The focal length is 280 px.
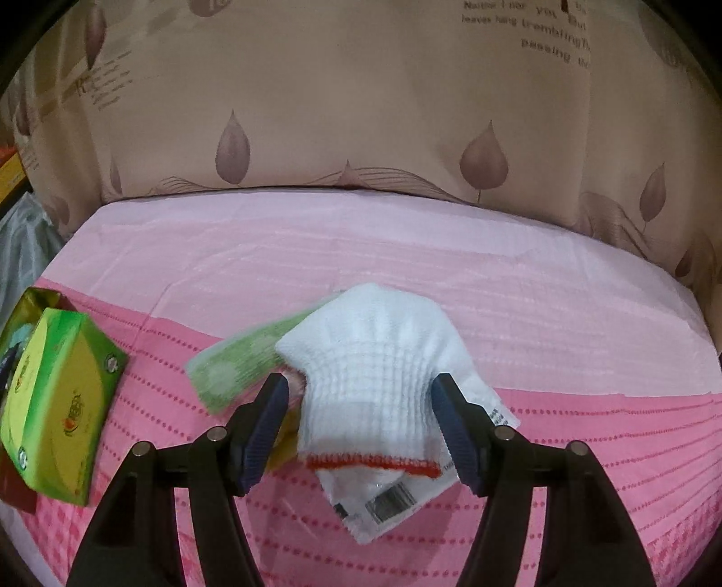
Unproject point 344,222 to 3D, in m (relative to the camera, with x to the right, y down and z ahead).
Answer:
(-0.013, -0.080, 0.259)

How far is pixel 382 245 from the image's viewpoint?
9.32 inches

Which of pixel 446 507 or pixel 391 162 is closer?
pixel 446 507

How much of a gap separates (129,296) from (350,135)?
0.277 m

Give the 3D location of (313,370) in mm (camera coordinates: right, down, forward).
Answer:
(-18, 26, 110)

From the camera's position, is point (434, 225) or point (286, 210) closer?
point (434, 225)

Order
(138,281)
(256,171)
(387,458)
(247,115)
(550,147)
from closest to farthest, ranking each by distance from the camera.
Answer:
1. (387,458)
2. (550,147)
3. (138,281)
4. (247,115)
5. (256,171)

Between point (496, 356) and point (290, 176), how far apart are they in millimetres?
279

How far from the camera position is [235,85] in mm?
215

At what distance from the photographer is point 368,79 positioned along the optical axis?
19.9 cm

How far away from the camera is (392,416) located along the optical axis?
0.098 metres

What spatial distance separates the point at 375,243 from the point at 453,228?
81mm

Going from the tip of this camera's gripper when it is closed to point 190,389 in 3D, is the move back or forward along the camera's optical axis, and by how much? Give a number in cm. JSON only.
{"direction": "forward", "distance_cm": 2.4}

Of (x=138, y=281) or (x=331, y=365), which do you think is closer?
(x=331, y=365)

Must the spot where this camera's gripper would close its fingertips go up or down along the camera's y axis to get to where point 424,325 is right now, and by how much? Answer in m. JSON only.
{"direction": "up", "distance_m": 0.028}

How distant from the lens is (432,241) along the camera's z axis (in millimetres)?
240

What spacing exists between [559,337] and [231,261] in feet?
0.927

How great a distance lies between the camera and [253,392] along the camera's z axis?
11.5 centimetres

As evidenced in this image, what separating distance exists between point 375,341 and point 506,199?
0.815 ft

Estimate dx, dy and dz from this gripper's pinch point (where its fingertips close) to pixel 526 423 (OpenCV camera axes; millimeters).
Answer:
(102, 35, 8)

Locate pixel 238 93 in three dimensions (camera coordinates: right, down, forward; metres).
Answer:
(-0.136, -0.239, 0.223)

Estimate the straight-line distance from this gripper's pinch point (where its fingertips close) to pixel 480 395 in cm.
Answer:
6.7

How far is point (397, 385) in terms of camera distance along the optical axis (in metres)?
0.104

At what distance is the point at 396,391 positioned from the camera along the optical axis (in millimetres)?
103

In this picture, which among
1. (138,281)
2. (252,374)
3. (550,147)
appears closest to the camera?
(252,374)

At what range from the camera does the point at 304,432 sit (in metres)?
0.100

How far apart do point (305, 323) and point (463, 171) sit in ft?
0.775
